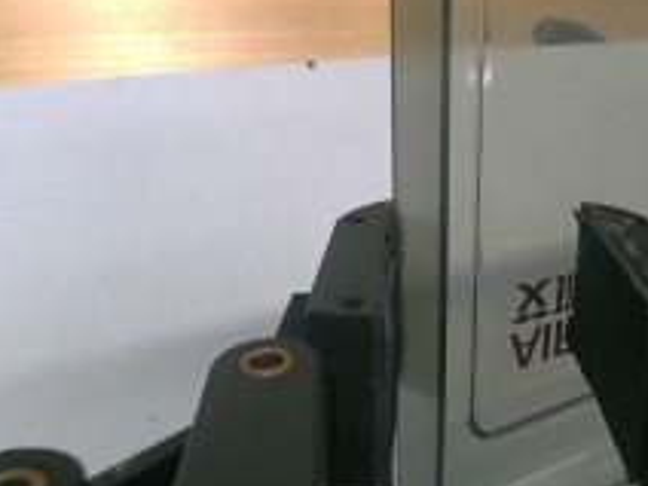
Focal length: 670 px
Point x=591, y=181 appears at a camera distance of twelve centimetres.
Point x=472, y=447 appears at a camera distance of eleven centimetres.
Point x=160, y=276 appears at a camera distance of sixteen centimetres.
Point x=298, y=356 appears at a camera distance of eight centimetres.
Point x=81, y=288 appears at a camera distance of fifteen centimetres.
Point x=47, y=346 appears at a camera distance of fourteen centimetres.
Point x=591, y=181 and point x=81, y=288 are eleven centimetres apart.
